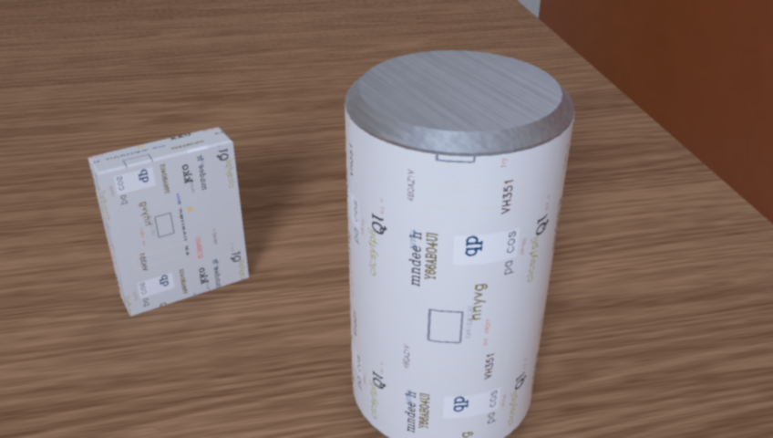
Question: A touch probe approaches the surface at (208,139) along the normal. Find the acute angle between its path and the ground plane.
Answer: 90 deg

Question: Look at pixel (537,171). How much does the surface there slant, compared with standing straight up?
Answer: 0 deg

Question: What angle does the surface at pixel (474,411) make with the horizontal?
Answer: 90 deg

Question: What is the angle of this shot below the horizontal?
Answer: 33 deg

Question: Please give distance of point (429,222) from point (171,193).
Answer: 5 inches

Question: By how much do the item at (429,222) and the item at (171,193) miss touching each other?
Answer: 3 inches

